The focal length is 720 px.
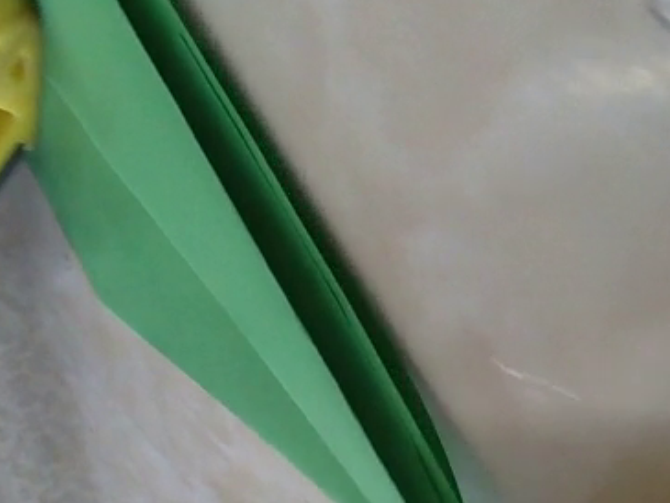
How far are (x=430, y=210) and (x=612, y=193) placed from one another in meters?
0.024

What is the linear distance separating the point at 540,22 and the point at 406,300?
39 mm

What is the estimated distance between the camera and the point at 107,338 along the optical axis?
19.6 cm

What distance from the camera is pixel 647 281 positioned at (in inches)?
2.47

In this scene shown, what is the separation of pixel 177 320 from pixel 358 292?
0.210 ft

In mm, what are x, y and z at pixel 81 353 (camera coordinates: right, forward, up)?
(-74, 221, -30)

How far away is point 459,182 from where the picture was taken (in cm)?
7.8

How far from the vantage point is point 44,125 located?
6.90 inches

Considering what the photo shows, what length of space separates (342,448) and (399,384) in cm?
2.2

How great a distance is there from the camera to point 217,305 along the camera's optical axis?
0.437 ft

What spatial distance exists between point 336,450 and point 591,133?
0.228 ft

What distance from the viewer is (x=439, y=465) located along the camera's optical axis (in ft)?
0.304

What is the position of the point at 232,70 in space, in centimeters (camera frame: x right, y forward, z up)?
(-1.4, 10.8, 2.5)

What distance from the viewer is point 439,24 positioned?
0.075 metres

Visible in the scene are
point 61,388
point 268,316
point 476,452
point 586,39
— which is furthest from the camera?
point 61,388

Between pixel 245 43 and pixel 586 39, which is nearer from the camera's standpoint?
pixel 586 39

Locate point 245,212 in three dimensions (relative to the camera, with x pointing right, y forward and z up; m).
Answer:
(-0.013, 0.115, 0.006)

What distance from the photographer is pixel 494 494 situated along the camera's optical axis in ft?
0.290

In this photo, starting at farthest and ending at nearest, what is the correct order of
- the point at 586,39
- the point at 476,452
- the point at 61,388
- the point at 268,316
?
the point at 61,388
the point at 268,316
the point at 476,452
the point at 586,39

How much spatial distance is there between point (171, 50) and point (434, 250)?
0.190 feet

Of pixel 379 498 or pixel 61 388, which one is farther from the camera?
pixel 61 388

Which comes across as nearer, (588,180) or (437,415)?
(588,180)

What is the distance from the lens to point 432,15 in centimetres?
7.5
